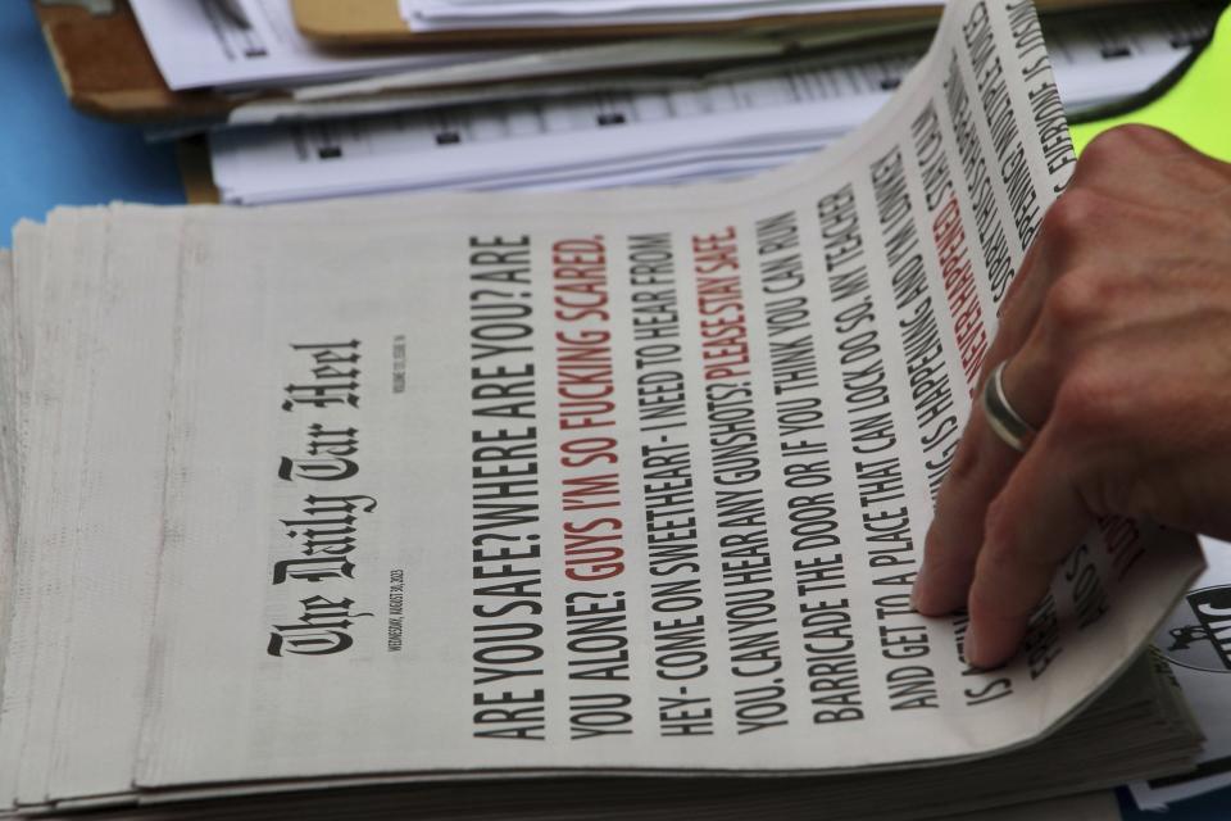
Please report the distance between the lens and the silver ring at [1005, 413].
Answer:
49.1 cm
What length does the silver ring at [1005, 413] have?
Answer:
1.9 cm
